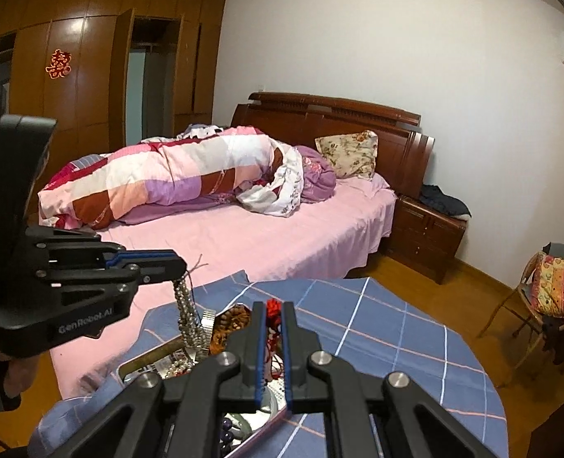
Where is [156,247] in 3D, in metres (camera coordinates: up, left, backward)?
(-0.057, 0.408, -0.747)

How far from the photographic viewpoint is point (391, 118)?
1680mm

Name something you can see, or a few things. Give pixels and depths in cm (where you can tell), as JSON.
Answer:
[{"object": "silver bead chain", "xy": [187, 314]}, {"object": "tin", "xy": [146, 362], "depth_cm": 23.5}]

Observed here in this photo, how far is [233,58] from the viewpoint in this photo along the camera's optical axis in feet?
8.456

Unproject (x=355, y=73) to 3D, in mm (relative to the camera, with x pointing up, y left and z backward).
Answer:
(1360, -649, -1835)

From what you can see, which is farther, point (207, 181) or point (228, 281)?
point (207, 181)

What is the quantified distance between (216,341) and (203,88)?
129.88 inches

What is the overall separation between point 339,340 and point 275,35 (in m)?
2.904

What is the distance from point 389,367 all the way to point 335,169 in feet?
4.930

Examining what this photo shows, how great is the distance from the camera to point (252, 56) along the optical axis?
2406 mm

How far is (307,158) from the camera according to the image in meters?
1.330

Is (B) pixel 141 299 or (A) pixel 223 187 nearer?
(B) pixel 141 299

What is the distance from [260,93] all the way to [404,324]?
2.623 m

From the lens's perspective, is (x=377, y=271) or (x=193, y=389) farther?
(x=377, y=271)

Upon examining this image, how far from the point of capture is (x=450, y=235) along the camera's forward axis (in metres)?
1.401

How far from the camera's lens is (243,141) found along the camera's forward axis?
1054mm

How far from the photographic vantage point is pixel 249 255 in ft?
2.586

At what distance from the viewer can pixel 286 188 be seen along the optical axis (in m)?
1.139
